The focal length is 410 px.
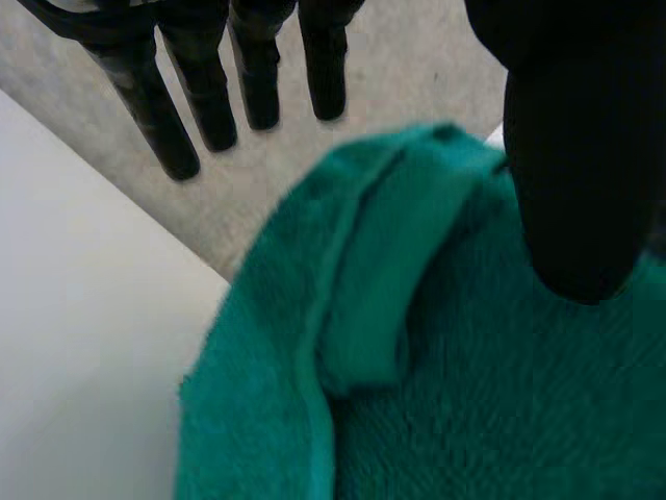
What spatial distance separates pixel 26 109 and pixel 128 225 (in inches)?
7.01

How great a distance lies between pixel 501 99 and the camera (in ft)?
1.714

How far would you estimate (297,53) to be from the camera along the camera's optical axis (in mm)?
472

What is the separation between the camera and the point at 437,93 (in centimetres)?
50.6

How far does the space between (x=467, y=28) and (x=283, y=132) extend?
0.261 metres

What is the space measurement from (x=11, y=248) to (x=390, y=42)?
0.438 m

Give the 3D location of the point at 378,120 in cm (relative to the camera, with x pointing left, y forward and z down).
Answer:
(-5.4, 50.0, -16.3)

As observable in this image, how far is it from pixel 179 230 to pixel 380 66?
0.311 metres

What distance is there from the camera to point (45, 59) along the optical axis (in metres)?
0.432

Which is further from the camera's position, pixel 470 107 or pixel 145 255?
pixel 470 107

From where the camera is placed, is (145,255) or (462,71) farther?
(462,71)

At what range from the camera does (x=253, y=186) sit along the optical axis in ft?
1.603

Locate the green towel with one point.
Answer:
(416, 365)

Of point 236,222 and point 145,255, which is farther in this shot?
point 236,222

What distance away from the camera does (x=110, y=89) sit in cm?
44.6

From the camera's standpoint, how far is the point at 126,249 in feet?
1.267

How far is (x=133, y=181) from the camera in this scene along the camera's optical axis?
466 mm

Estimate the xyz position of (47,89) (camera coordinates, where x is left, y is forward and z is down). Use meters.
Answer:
(0.309, 0.436, -0.177)
